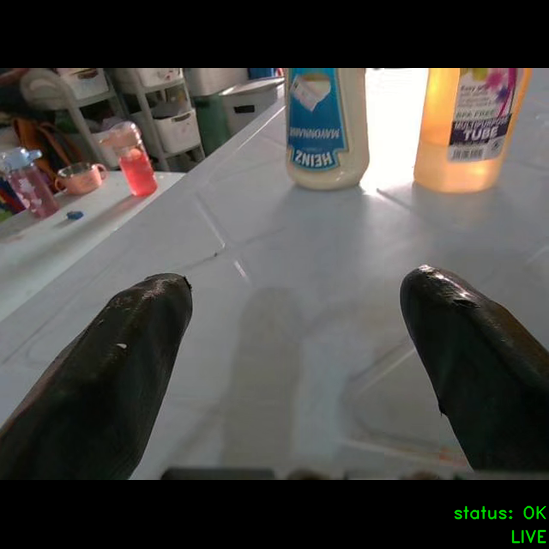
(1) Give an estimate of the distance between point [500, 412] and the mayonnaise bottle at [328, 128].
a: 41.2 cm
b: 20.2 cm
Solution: b: 20.2 cm
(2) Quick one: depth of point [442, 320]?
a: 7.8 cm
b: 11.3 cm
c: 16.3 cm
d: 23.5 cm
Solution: a: 7.8 cm
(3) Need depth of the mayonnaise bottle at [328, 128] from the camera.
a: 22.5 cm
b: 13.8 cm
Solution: a: 22.5 cm
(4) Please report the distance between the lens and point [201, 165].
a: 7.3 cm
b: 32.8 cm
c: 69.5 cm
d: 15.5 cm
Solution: b: 32.8 cm
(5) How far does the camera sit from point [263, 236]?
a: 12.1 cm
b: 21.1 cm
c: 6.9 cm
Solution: b: 21.1 cm
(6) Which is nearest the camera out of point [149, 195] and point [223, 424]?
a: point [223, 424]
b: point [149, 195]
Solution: a: point [223, 424]
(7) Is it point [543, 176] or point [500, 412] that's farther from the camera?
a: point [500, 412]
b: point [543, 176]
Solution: b: point [543, 176]
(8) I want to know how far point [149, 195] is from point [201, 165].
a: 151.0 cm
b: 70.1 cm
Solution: b: 70.1 cm
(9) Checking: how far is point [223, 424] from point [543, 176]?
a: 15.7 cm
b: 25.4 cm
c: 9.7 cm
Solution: b: 25.4 cm
